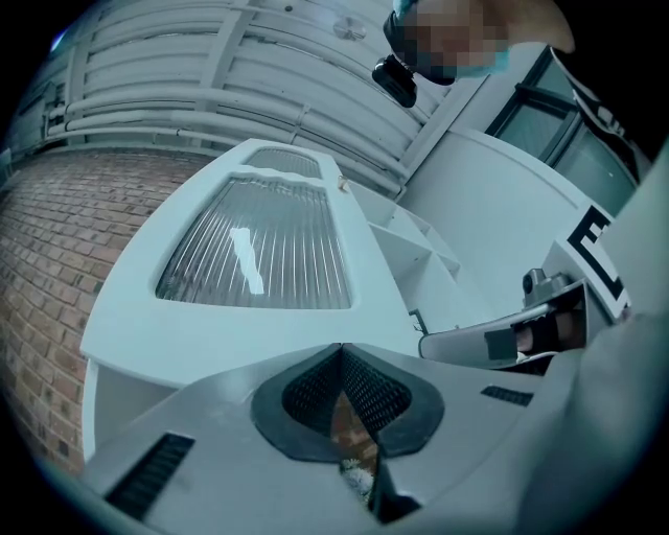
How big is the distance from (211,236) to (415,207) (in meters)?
1.575

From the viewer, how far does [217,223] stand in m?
0.153

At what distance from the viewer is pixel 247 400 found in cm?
4.6

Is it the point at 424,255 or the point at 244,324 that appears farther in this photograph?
the point at 424,255

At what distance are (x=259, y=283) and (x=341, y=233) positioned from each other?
0.115 m

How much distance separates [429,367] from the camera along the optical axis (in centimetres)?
6.3

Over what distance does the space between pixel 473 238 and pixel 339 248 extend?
1.144 m

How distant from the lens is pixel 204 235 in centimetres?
14.0

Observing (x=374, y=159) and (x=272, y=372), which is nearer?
(x=272, y=372)

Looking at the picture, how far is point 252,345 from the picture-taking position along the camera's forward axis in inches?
4.18

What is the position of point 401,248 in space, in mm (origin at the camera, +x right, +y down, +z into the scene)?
(203, -61, 481)

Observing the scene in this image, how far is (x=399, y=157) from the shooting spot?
1.406 meters

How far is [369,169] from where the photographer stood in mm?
1121

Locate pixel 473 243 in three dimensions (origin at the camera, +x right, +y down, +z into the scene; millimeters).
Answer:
(903, -156, 863)

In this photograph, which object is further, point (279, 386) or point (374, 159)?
point (374, 159)

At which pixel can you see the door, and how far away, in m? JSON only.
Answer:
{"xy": [251, 257], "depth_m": 0.148}

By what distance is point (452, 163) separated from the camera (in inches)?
40.09

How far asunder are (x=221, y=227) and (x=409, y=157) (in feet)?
5.834
